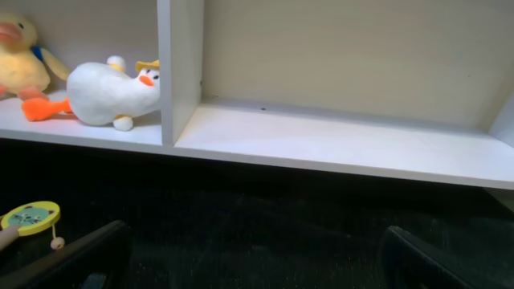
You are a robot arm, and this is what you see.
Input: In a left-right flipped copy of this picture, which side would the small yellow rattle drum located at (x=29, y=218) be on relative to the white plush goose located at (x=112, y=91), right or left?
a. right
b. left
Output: a
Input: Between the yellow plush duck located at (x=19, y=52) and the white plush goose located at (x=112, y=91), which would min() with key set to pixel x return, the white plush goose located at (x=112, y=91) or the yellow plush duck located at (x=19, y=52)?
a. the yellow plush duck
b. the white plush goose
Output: a
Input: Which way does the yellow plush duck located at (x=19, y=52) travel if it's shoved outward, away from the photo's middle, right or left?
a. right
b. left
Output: b
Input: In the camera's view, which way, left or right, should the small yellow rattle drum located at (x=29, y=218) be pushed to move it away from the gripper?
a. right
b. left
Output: b
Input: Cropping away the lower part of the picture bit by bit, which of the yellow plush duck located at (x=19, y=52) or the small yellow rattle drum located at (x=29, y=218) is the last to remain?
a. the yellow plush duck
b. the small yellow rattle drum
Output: a
